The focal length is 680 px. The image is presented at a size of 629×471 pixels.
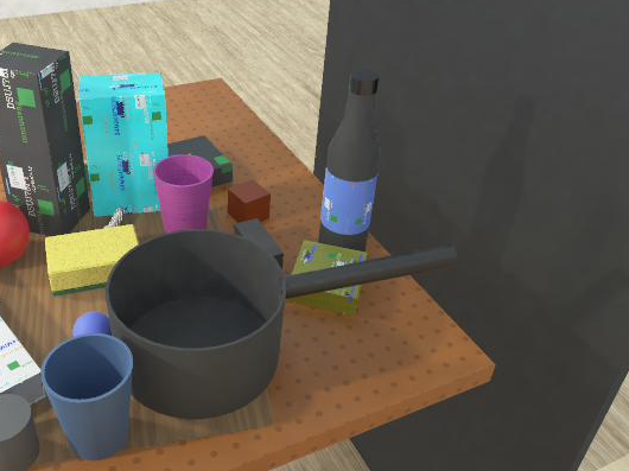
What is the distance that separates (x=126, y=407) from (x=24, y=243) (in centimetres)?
28.9

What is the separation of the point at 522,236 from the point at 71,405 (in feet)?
2.170

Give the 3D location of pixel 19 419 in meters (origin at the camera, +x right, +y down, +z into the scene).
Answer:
(-0.246, 0.153, 0.562)

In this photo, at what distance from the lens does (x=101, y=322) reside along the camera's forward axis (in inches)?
26.54

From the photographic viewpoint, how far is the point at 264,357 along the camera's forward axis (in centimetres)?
63.6

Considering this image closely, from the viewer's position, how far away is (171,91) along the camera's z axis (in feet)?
3.816

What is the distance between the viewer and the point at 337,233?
0.817m

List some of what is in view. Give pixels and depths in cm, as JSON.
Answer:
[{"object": "sponge", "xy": [86, 258], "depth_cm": 75.0}, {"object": "pot", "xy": [216, 310], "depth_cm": 74.8}, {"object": "box", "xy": [37, 134], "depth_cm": 73.8}]

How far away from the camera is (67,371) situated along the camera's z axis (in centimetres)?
58.7

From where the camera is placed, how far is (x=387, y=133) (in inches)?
47.17

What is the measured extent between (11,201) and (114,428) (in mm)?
368

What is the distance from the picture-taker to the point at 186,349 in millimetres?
579

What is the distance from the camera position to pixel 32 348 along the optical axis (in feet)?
2.252

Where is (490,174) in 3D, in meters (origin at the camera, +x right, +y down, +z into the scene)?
(0.251, -0.087, 0.995)

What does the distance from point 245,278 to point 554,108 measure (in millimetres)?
442
